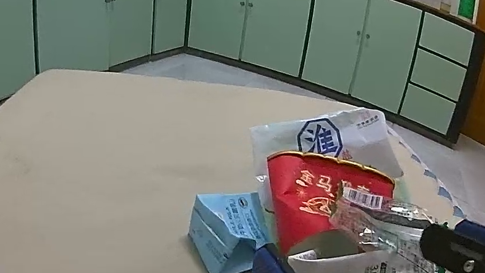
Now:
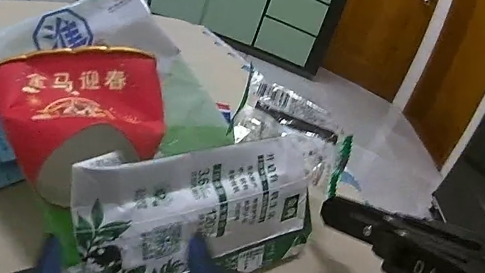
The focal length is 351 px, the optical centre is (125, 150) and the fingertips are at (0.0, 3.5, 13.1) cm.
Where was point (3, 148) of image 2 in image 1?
[257, 236]
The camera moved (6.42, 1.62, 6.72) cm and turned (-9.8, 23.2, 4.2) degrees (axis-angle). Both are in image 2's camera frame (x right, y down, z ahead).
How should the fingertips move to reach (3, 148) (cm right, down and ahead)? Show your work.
Same point in image 1: (257, 236)
Lens distortion: too large to triangulate
Depth ≈ 18.0 cm
Right of the camera ≈ -6.5 cm
Down from the camera ≈ -0.1 cm
From the fingertips = (right, down, depth) − fingertips = (-6.5, -0.1, 18.0) − (0.0, 3.5, 13.1) = (-6.5, -3.6, 4.9) cm
Between the fingers? no
